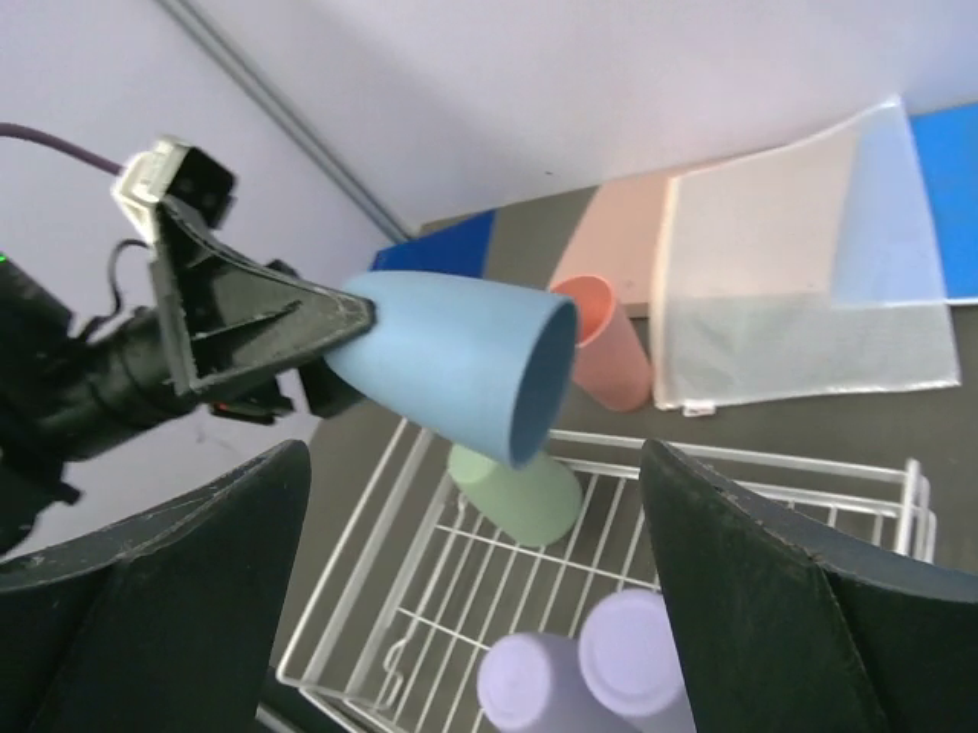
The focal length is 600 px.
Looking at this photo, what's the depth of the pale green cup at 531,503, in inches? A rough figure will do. Depth: 19 inches.
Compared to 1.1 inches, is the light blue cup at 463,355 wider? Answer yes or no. Yes
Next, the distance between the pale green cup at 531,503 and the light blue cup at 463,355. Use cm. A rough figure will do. They're about 26 centimeters apart.
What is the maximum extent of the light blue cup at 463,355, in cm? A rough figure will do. around 9 centimeters
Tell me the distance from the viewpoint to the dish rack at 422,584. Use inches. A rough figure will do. The depth is 24 inches.
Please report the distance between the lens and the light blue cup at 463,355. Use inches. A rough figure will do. The light blue cup at 463,355 sits about 9 inches away.
